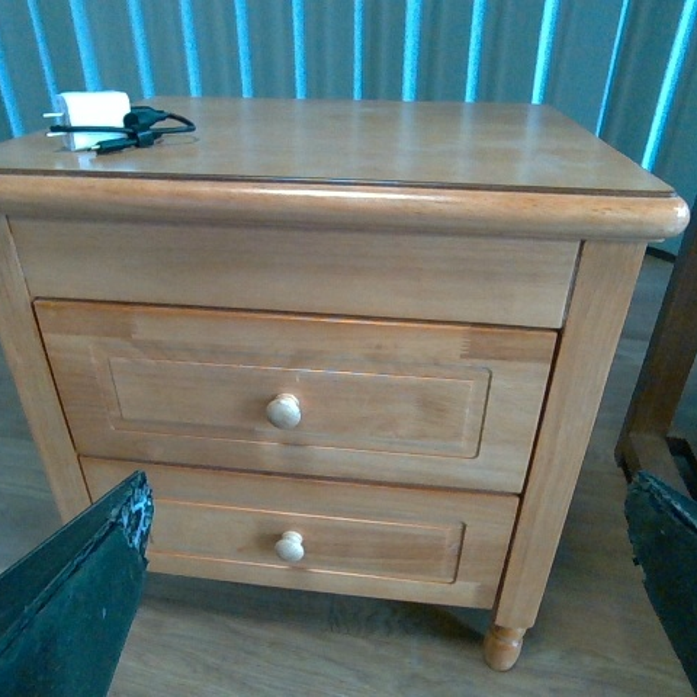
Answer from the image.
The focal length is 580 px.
If the gripper must move away from the round knob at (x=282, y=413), should it shift left or right in this view?
(A) left
(B) right
B
Would you agree or disagree that, from the camera's view, the round knob is not on the gripper's right?
(A) disagree
(B) agree
B
